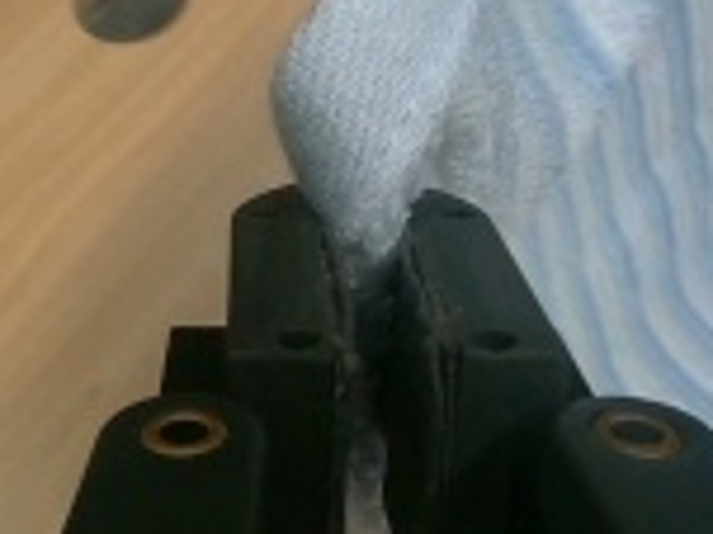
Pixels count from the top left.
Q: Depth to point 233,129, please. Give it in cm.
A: 40.2 centimeters
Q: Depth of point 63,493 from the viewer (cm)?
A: 34.1 centimeters
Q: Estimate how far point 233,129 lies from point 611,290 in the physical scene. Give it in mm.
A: 160 millimeters
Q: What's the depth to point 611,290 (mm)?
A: 325 millimeters
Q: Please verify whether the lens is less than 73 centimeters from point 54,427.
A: yep
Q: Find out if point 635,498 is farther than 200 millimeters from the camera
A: nope
